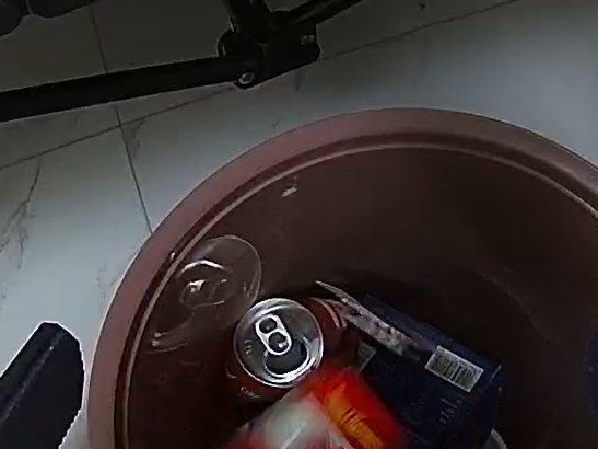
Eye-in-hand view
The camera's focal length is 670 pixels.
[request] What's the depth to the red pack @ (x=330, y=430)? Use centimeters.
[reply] 35.0 centimeters.
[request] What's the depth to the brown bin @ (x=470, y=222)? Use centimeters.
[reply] 34.7 centimeters.
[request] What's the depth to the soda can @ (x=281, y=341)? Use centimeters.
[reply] 37.2 centimeters.
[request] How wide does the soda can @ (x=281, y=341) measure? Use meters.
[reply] 0.050 meters.
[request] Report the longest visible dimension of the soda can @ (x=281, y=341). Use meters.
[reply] 0.073 meters.
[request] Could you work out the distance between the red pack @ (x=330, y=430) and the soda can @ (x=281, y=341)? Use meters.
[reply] 0.059 meters.
